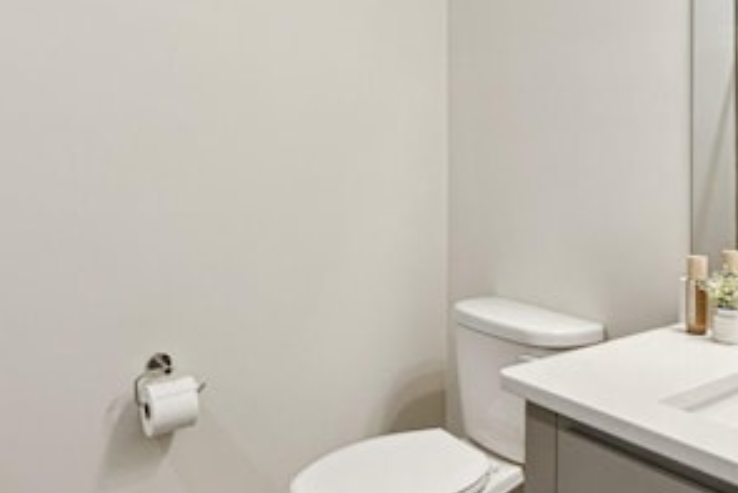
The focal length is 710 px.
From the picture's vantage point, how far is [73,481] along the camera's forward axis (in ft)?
6.02

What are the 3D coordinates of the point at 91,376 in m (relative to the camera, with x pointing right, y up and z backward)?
(-0.62, -0.29, -1.82)

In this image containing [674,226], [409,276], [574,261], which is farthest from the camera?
[409,276]

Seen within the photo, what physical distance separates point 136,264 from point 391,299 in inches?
29.5

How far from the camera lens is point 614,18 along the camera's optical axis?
164 centimetres

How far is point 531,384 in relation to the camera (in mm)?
1184

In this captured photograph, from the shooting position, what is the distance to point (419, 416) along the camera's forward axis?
235 cm

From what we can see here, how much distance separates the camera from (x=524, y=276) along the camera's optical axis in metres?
1.99

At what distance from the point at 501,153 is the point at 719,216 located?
73 centimetres

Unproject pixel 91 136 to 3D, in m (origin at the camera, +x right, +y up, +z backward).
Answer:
(-0.63, 0.27, -1.76)

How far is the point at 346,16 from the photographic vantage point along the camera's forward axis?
2043mm

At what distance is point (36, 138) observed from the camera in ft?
5.59

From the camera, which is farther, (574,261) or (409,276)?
(409,276)

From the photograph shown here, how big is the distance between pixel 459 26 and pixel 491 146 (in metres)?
0.41

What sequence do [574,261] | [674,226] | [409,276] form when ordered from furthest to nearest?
[409,276], [574,261], [674,226]

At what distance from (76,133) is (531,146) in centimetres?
113

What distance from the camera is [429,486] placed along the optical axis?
1.57 m

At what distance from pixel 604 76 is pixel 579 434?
3.10 ft

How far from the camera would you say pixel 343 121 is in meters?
2.08

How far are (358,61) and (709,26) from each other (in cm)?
102

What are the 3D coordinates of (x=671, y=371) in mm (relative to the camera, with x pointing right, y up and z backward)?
(531, -218, -1210)

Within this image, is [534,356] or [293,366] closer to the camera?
[534,356]

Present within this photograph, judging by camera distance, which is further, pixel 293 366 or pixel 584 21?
pixel 293 366
